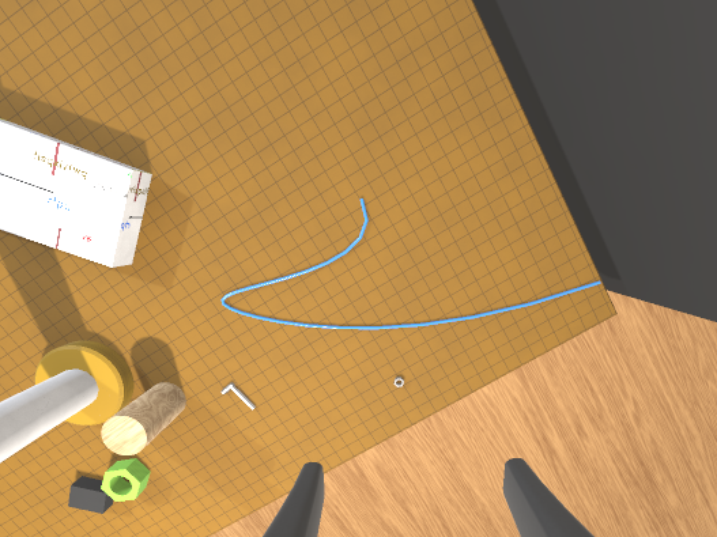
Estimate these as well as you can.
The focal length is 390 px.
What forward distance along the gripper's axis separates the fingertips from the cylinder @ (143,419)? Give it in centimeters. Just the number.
22.0

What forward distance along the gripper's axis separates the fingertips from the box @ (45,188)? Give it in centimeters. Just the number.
26.3

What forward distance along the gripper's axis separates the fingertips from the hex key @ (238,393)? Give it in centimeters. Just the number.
28.4

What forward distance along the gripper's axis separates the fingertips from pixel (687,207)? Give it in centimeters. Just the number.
20.0

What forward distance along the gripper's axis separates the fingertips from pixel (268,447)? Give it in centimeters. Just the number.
28.6

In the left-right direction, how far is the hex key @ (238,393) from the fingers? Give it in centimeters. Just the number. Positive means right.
-16.5

